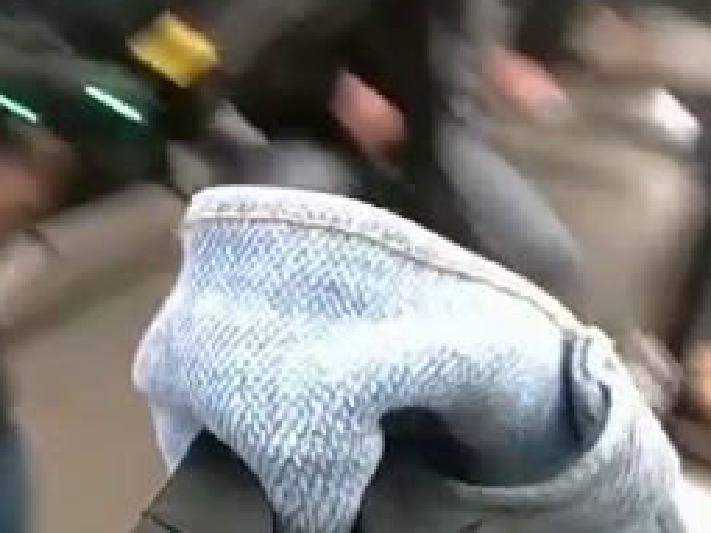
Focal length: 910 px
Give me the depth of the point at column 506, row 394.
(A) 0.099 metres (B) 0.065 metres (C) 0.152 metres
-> A
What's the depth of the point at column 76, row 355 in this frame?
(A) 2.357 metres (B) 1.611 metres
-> A
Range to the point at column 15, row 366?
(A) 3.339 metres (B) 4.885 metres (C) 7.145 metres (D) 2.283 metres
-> D
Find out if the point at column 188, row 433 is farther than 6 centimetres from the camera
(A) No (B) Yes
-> B
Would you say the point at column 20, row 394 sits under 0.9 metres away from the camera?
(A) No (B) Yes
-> A
